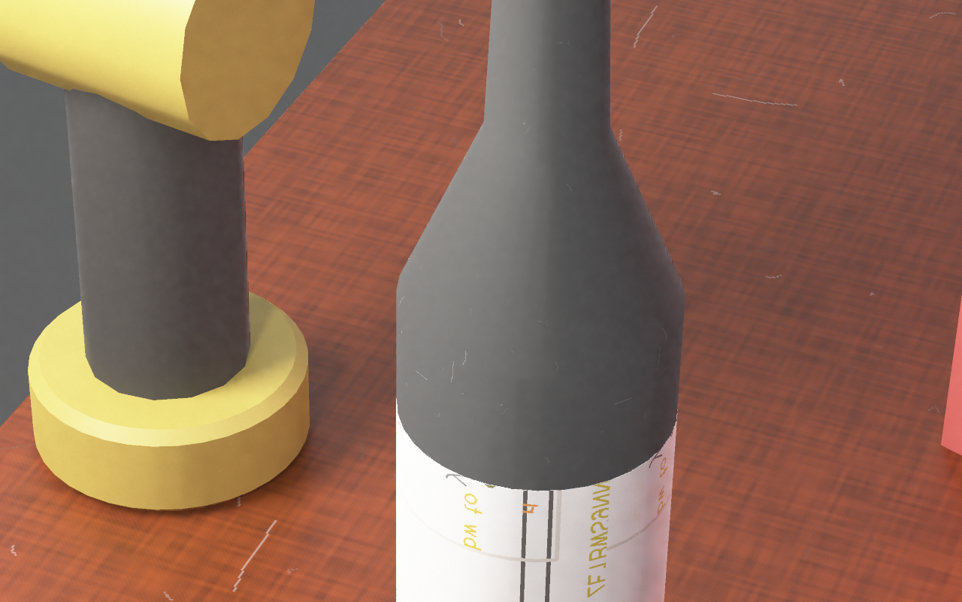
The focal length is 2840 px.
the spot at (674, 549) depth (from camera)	95 centimeters
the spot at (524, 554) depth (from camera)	75 centimeters
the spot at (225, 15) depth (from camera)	87 centimeters
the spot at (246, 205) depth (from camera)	112 centimeters
